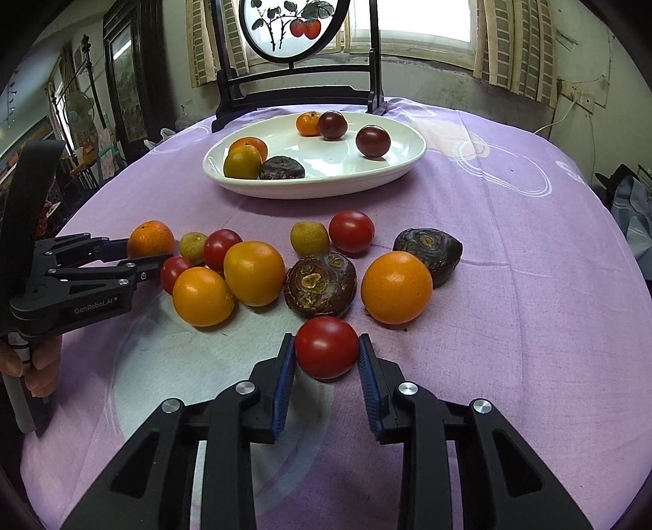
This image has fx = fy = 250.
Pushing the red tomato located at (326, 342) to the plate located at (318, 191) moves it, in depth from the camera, farther
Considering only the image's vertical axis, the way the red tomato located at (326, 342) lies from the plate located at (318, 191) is down.
